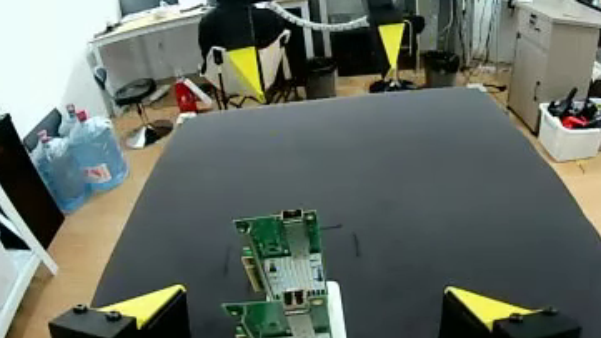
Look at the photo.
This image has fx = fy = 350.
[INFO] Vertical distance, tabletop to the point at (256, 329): 0.122 m
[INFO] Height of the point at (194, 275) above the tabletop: 0.000 m
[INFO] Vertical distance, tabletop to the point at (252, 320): 0.131 m
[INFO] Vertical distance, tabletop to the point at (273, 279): 0.082 m
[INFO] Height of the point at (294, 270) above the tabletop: 0.088 m
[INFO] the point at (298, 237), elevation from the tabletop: 0.127 m
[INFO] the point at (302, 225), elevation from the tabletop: 0.142 m
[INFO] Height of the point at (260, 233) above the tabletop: 0.133 m
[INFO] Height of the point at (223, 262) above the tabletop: 0.000 m
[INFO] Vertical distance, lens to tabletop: 0.332 m
